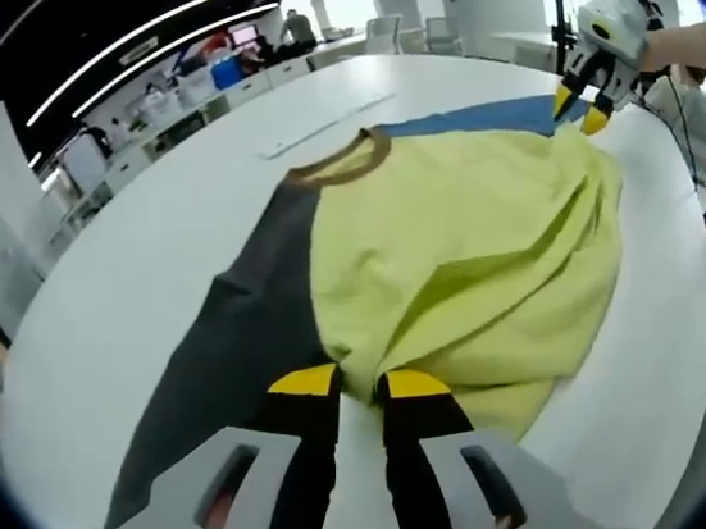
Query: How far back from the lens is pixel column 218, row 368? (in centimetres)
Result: Depth: 16.4 cm.
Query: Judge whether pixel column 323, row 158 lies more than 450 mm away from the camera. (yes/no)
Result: No
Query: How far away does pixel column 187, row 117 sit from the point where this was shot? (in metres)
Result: Its depth is about 2.259 m.
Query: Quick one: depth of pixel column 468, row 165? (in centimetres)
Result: Estimated at 23.9 cm.
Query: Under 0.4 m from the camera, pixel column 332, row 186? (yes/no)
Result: Yes
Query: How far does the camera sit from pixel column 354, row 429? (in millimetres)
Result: I'd estimate 126 mm.
